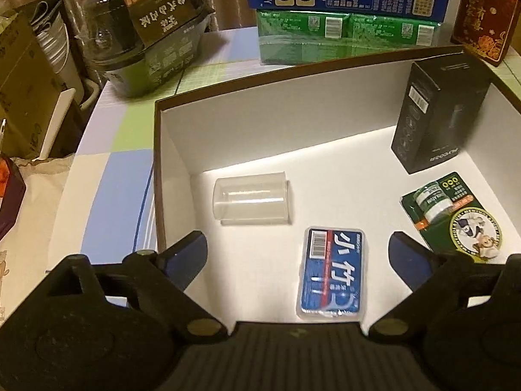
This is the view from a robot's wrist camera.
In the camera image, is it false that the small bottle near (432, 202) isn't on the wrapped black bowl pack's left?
No
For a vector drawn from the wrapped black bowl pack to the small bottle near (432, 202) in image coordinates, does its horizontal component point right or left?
Right
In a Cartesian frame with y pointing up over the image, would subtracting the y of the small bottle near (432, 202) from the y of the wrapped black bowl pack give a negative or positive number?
Positive
